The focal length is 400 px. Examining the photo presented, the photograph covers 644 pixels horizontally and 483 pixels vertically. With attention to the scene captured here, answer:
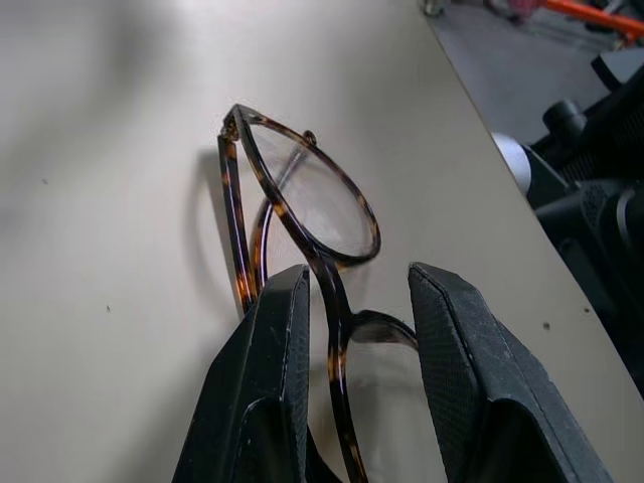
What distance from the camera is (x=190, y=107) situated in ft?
0.45

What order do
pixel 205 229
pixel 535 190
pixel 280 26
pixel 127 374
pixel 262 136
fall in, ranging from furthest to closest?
1. pixel 535 190
2. pixel 280 26
3. pixel 262 136
4. pixel 205 229
5. pixel 127 374

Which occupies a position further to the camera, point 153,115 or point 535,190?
point 535,190

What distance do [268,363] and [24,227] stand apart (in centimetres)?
8.4

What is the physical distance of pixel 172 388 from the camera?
95 millimetres

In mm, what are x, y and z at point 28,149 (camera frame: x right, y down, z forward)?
(-86, -27, 113)

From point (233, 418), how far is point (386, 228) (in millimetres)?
91

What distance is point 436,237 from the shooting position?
0.14 meters

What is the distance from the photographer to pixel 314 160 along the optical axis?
0.14 m

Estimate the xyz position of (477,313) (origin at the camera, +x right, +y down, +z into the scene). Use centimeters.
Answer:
(2.8, 1.3, 7.2)

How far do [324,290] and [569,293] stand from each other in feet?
0.32

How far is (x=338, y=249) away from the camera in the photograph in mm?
127

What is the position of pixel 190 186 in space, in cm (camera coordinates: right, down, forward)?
(-4.1, -1.7, 12.2)

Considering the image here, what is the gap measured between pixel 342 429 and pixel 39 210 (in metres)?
0.10

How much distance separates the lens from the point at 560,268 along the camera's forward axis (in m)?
0.15

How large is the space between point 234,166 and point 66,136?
0.05 m

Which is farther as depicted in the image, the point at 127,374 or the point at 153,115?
the point at 153,115

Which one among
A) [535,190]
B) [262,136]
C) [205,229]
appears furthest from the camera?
[535,190]

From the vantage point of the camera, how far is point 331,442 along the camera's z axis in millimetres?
100

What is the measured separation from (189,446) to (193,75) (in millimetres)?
130

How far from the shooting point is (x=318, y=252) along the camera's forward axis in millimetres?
112

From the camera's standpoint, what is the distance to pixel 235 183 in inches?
4.92

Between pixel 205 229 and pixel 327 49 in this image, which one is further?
pixel 327 49
